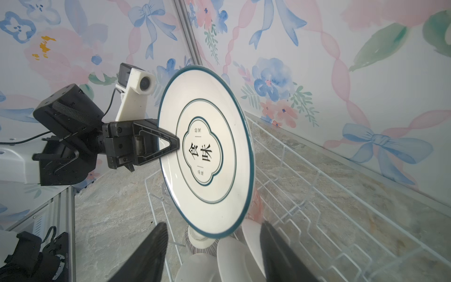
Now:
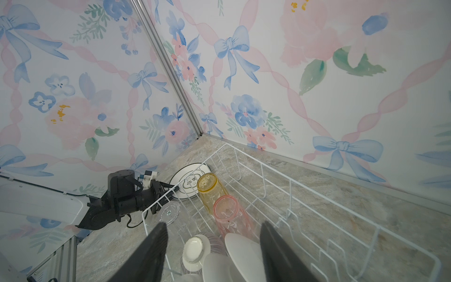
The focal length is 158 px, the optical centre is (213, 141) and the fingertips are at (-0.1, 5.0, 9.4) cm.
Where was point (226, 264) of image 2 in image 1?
[239, 248]
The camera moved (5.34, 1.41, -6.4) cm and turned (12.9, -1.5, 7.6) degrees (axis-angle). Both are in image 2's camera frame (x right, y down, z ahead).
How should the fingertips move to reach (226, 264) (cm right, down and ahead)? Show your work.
In image 1: (239, 248)
Lens distortion: small
Without the rotation = (239, 248) rotated by (-12.9, 1.5, -7.6) degrees = (269, 305)
Parallax in x = 269 − 226 = 43 px
Pixels from centre = 269 − 213 = 56 px
Depth = (focal length × move right − pixels from centre × move ahead) ÷ parallax = (158 × 5.34 − 56 × (-6.4)) ÷ 43 = (843.72 − (-358.4)) ÷ 43 = 1202.12 ÷ 43 = 28.0 cm
Right of the camera ≈ 2.3 cm
Down from the camera ≈ 20.4 cm
Offset = (right, down, depth) − fingertips = (2.3, 20.4, 28.0) − (-0.1, 5.0, 9.4) = (2.4, 15.4, 18.6) cm
Between the fingers? no
